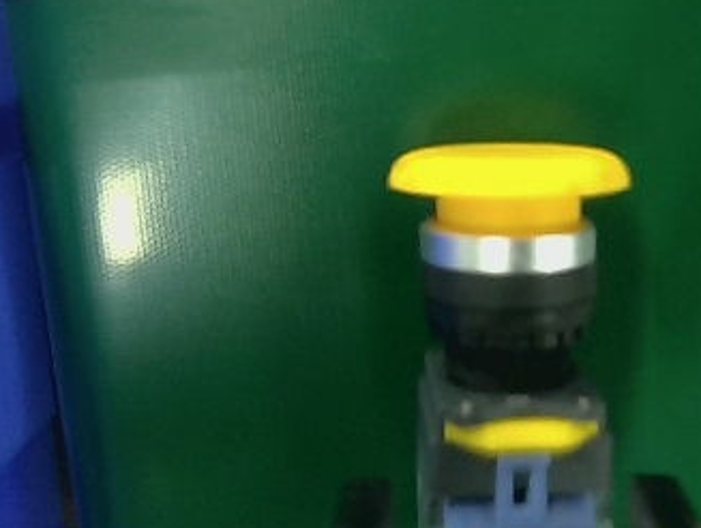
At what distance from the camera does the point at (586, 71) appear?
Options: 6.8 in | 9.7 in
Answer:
6.8 in
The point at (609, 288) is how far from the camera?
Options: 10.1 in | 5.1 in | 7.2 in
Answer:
7.2 in
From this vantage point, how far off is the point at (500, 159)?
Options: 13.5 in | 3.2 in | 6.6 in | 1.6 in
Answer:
6.6 in
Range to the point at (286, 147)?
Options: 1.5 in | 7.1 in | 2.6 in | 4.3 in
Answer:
7.1 in
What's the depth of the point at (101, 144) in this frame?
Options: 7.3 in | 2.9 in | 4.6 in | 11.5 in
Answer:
7.3 in
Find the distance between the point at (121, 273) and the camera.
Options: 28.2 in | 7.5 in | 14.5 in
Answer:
7.5 in
